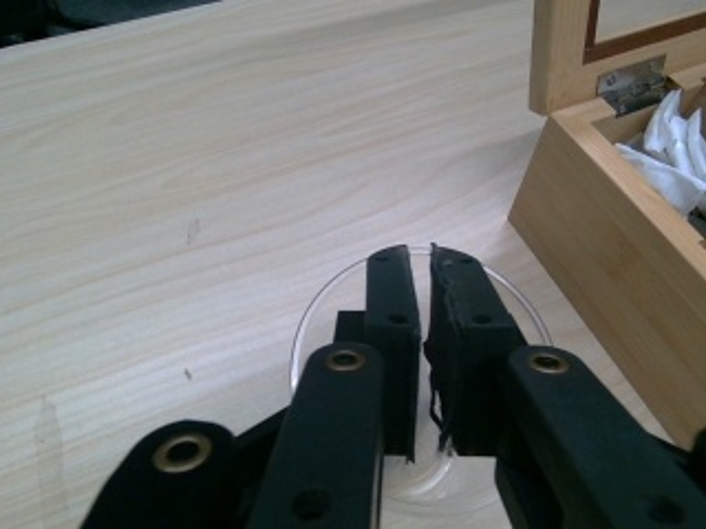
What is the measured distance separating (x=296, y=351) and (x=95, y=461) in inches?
3.68

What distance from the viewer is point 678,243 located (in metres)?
0.16

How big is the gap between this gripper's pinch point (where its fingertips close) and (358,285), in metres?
0.13

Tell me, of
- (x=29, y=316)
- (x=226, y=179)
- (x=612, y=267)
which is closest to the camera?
(x=612, y=267)

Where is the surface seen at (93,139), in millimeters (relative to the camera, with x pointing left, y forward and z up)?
(163, 310, 79)

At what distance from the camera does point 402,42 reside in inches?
14.01

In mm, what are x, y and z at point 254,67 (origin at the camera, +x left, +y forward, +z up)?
(69, 345, 141)

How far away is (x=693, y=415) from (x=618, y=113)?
0.13 m

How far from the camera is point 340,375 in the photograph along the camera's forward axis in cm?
7.0

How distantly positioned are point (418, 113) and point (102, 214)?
20.0 cm

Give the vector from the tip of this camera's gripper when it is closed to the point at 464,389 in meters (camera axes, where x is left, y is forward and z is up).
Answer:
(-0.003, -0.032, -0.014)

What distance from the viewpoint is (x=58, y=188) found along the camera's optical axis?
0.29 meters

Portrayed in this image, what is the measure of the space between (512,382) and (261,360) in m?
0.17

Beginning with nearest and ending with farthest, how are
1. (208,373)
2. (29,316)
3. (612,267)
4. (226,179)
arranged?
(612,267)
(208,373)
(29,316)
(226,179)

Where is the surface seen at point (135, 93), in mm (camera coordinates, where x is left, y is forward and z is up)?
(147, 332, 116)

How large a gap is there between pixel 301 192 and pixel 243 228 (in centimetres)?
3.9

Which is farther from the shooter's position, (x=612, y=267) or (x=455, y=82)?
(x=455, y=82)

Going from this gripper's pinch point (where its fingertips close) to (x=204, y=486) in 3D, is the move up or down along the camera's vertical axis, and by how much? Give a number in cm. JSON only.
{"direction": "down", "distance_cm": 1.7}

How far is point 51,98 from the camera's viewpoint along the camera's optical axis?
0.33 m

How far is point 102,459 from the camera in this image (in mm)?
205

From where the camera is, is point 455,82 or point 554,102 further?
point 455,82

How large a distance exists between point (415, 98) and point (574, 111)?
140mm

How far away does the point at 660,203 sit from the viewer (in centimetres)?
17.2

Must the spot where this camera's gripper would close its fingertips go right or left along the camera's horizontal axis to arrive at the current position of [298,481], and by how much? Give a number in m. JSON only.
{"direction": "left", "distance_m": 0.022}

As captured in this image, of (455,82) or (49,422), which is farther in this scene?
(455,82)

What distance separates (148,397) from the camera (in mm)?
218

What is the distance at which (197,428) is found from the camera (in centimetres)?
6.2
